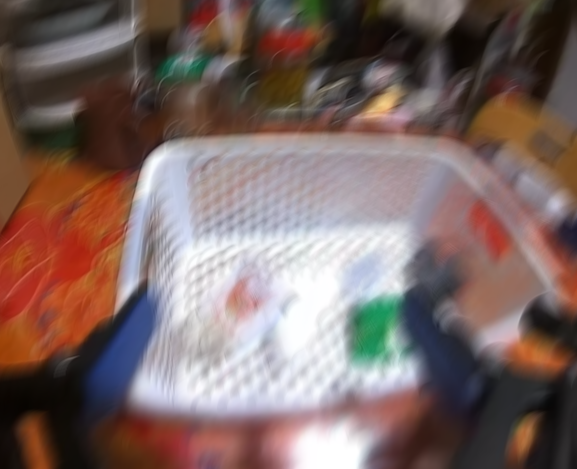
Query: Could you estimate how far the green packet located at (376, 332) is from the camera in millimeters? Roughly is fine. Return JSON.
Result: {"value_mm": 268}
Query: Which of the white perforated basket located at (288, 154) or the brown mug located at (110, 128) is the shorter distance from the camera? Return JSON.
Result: {"value": "white perforated basket"}
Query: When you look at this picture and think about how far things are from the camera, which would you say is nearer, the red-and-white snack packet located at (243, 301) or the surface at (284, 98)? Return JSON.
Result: {"value": "red-and-white snack packet located at (243, 301)"}
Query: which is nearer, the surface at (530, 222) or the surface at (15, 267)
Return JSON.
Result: {"value": "surface at (15, 267)"}
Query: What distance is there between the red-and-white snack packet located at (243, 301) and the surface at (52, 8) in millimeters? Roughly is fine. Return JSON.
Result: {"value_mm": 459}
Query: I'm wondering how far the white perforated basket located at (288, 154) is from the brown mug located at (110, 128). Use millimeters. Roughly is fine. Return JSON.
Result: {"value_mm": 238}
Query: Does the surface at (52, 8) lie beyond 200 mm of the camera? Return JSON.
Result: {"value": true}
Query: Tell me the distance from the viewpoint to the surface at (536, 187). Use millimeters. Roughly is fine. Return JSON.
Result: {"value_mm": 618}
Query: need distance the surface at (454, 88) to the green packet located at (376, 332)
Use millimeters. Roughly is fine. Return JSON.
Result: {"value_mm": 847}
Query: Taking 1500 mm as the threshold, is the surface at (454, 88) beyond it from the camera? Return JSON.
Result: {"value": false}
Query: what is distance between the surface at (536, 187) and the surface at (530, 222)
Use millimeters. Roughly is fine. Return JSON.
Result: {"value_mm": 273}
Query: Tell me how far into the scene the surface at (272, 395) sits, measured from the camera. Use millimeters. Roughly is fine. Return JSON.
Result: {"value_mm": 235}
